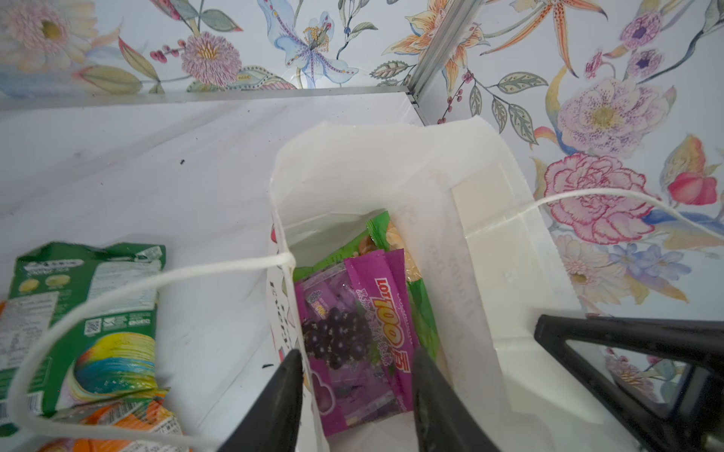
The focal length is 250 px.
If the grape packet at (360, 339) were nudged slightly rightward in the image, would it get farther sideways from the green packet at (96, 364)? yes
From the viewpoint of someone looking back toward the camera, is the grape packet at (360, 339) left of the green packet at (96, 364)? yes
